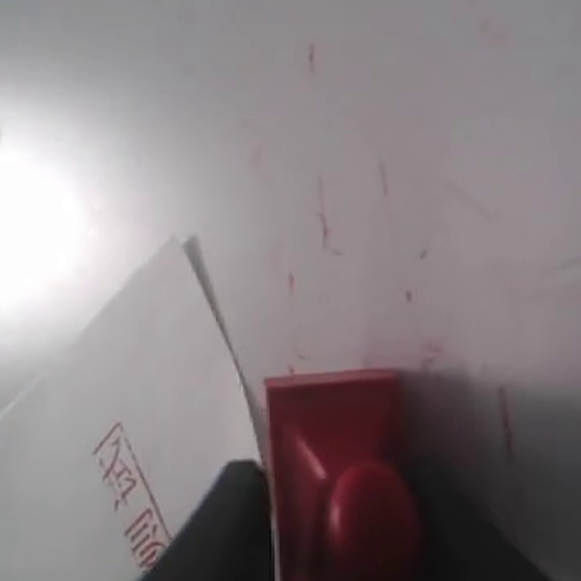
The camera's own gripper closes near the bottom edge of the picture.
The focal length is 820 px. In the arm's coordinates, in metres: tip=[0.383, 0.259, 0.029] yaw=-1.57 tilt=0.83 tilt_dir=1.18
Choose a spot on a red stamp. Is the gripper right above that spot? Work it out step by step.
Red stamp: at (342, 493)
Where the gripper would land: (325, 553)
Gap right in the picture ≈ 0.015 m
Gap up in the picture ≈ 0.014 m
Picture right, in the arm's axes = (cos(yaw), sin(yaw)) = (cos(-1.57), sin(-1.57)) = (0.001, -1.000)
Picture up, in the arm's axes = (-sin(yaw), cos(yaw)) = (1.000, 0.001)
Move = gap right × picture right + gap up × picture up = 0.015 × (0.001, -1.000) + 0.014 × (1.000, 0.001) = (0.014, -0.015) m
New position = tip + move = (0.383, 0.259) + (0.014, -0.015) = (0.397, 0.244) m
Distance to move = √(0.014² + (-0.015)²) = 0.021 m
Lined up (within 0.02 m)? 0.021 ≥ 0.02, so no
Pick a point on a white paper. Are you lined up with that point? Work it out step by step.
White paper: at (101, 442)
Where the gripper would land: (325, 553)
Gap right in the picture ≈ -0.090 m
Gap up in the picture ≈ -0.002 m
Picture right, in the arm's axes = (cos(yaw), sin(yaw)) = (cos(-1.57), sin(-1.57)) = (0.001, -1.000)
Picture up, in the arm's axes = (-sin(yaw), cos(yaw)) = (1.000, 0.001)
Move = gap right × picture right + gap up × picture up = -0.090 × (0.001, -1.000) + (-0.002) × (1.000, 0.001) = (-0.002, 0.090) m
New position = tip + move = (0.383, 0.259) + (-0.002, 0.090) = (0.381, 0.349) m
Distance to move = √((-0.002)² + 0.090²) = 0.090 m
Lined up (within 0.02 m)? 0.090 ≥ 0.02, so no
